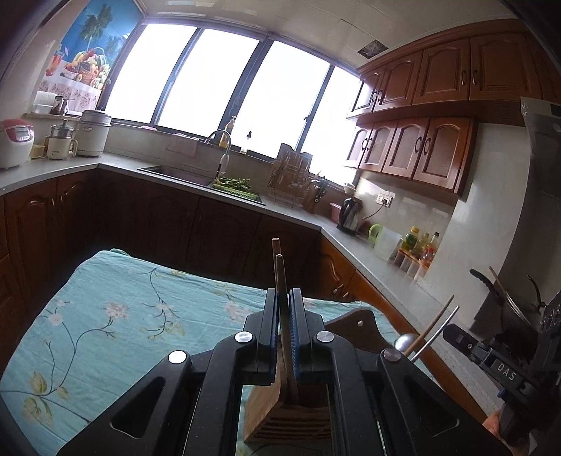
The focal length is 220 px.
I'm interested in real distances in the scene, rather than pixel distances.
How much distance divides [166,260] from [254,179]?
0.916 meters

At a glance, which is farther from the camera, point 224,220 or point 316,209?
point 316,209

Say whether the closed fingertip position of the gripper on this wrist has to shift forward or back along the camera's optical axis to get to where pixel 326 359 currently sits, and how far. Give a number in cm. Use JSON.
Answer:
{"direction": "back", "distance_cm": 5.9}

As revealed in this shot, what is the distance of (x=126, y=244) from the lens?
1100 mm

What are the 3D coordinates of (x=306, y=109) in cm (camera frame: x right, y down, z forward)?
(21.9, -118.4, 172.4)

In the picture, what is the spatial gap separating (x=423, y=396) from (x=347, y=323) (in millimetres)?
155

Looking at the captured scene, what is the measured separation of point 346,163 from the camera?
1834 millimetres

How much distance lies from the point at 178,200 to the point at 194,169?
23.21 inches

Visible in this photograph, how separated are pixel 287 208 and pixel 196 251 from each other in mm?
669

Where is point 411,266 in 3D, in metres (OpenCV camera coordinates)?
(0.709, 0.145, 1.040)

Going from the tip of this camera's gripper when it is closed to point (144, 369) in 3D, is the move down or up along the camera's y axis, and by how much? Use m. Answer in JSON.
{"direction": "down", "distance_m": 0.137}

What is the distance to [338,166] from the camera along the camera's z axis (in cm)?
198.5

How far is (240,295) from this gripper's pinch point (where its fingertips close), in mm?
354

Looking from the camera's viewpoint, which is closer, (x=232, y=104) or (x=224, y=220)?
(x=224, y=220)

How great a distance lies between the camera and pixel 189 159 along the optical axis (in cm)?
152.1

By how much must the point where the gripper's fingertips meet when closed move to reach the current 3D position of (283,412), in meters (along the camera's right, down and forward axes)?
(0.001, 0.113, 0.011)

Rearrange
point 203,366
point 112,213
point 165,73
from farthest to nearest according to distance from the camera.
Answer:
point 165,73 → point 112,213 → point 203,366

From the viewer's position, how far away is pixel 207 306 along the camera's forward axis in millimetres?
387

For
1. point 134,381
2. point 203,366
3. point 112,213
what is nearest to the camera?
point 203,366

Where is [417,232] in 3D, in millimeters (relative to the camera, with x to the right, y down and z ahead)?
(885, -46, 1235)

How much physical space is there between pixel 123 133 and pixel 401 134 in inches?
85.63

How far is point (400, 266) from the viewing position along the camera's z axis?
1.108m

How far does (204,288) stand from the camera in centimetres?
43.2

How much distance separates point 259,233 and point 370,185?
1238mm

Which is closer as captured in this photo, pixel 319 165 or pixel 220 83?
pixel 220 83

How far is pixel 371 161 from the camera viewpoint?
1498mm

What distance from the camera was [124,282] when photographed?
0.335m
